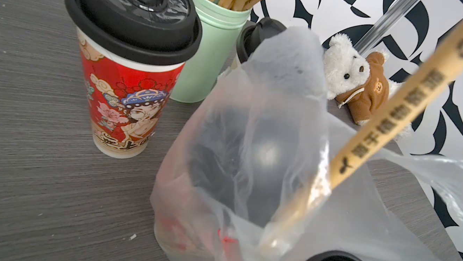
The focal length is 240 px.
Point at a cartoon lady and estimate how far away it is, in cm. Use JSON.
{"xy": [142, 103], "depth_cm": 19.7}
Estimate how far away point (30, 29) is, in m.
0.29
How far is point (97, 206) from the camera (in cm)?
24.2
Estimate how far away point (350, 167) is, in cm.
6.1
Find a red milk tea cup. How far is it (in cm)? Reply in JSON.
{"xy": [131, 8], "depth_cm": 14.7}
